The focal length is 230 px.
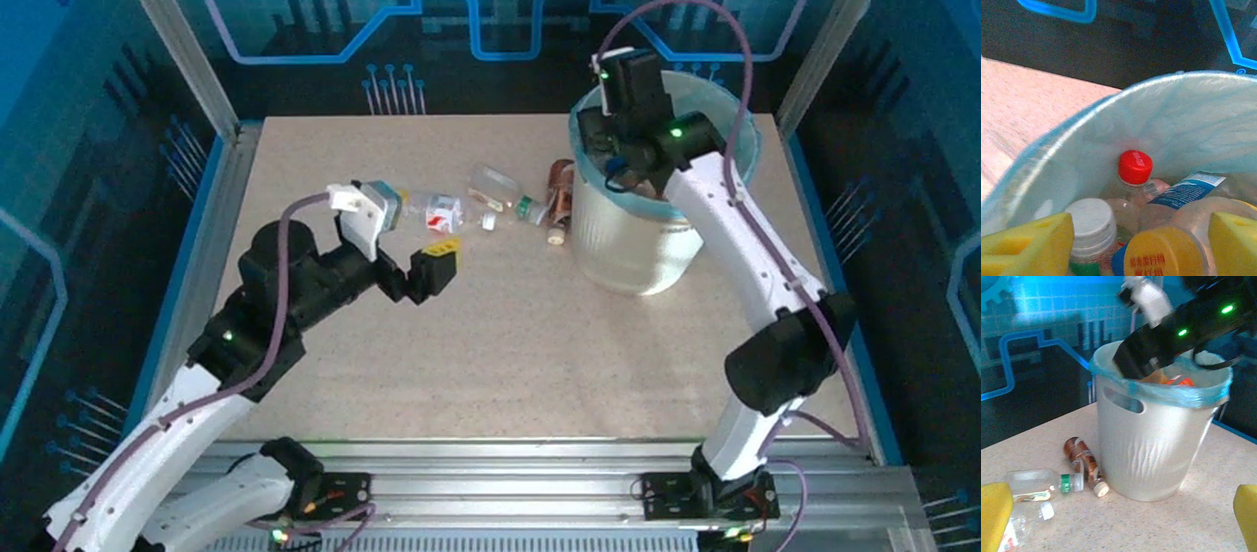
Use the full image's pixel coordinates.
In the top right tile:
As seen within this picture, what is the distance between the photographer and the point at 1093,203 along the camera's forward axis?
0.554ft

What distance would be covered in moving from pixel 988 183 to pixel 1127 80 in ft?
1.056

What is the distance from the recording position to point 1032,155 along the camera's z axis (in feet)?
0.357

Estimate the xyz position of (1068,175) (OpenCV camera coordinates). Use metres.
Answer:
(-0.030, 0.023, 0.138)

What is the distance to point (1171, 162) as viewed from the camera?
25.0cm

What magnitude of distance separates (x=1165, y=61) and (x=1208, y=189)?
285 millimetres

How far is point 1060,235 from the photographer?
0.080m

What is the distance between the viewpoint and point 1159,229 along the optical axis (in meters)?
0.094

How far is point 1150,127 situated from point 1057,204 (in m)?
0.091

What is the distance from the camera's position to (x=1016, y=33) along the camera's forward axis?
1.418 ft

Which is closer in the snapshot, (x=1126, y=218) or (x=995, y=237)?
(x=995, y=237)

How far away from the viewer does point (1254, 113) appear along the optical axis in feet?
0.572

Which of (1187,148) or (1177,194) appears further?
(1187,148)

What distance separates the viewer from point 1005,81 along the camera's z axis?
48.4cm

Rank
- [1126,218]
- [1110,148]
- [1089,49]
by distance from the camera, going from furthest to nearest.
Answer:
[1089,49] > [1126,218] > [1110,148]

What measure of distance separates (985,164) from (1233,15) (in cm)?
46.6

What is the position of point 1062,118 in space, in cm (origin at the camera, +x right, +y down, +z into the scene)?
(-11.2, -3.9, 46.0)

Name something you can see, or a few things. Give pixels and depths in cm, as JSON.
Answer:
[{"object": "yellow cap", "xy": [1162, 253], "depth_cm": 8.5}, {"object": "white cap", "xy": [1089, 224], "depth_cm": 15.5}, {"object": "red cap", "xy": [1135, 168], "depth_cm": 19.0}]
